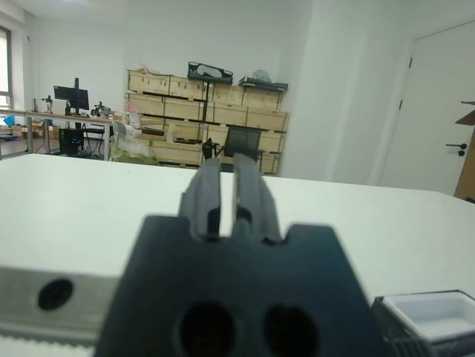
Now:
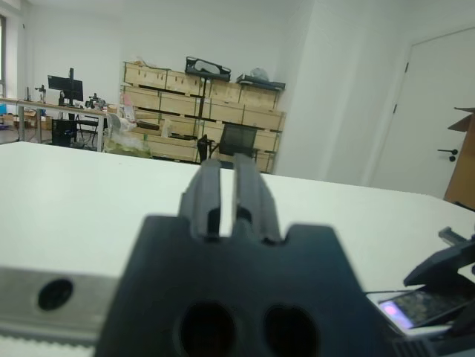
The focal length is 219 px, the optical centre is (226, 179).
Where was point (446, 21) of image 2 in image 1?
[448, 14]
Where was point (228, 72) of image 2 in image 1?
[231, 75]
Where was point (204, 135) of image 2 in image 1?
[208, 139]
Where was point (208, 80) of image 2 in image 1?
[211, 84]
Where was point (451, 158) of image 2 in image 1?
[460, 153]
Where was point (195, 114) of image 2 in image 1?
[199, 118]
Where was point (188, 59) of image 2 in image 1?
[190, 64]
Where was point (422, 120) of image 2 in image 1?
[429, 115]
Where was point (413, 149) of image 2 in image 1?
[421, 144]
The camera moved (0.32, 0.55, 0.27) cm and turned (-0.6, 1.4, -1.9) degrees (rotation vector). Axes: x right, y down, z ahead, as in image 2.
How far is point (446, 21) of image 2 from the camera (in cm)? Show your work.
Same point in image 1: (448, 14)
Lens distortion: too large to triangulate
Estimated depth ≈ 175.6 cm
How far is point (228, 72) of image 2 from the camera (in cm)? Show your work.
Same point in image 1: (231, 75)
Lens distortion: small
Without the rotation = (231, 75) rotated by (0.6, -1.4, 1.9) degrees = (229, 72)
Disparity in x = 229 - 228 = 1 px, too small to triangulate
Estimated depth ≈ 270.9 cm
